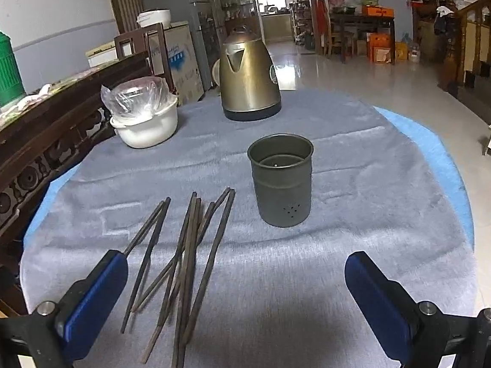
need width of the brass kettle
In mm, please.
approximately 136 millimetres
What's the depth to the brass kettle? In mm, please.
approximately 575 millimetres
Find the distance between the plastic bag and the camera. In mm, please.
approximately 538 millimetres
